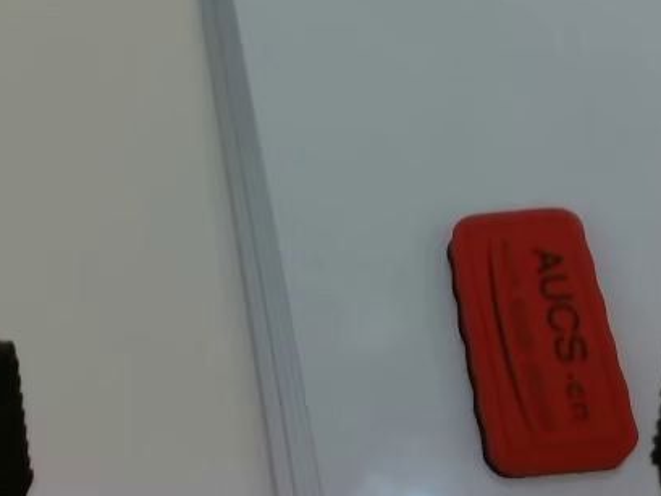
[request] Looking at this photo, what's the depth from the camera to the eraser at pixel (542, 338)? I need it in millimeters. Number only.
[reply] 376
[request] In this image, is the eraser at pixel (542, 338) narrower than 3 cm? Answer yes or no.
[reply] no
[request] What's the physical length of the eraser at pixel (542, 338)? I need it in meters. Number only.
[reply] 0.101
